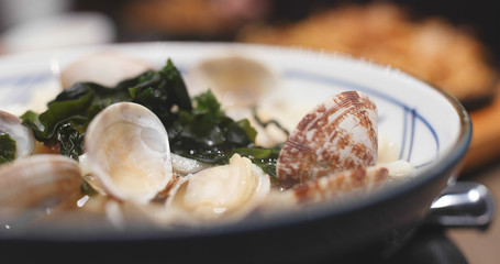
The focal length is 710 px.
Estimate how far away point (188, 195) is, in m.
0.243
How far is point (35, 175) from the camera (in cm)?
22.0
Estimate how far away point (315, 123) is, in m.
0.244
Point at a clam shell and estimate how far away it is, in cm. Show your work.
Location: (221, 191)
Endpoints: (166, 205), (269, 180)
Size in pixels = √((269 − 166)² + (205 − 180)²) = 106 px
Actual size ≈ 3.6 cm
Distance = focal length × actual size / size in pixels = 710 × 3.6 / 106 = 24.1 cm
